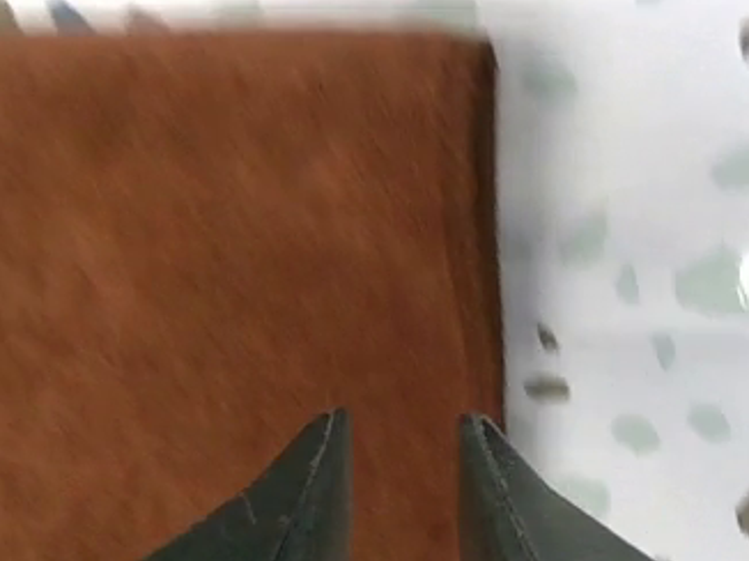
Measured from the camera, the brown towel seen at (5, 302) is 22.8 centimetres away.
To center on the brown towel, the arm must translate left.
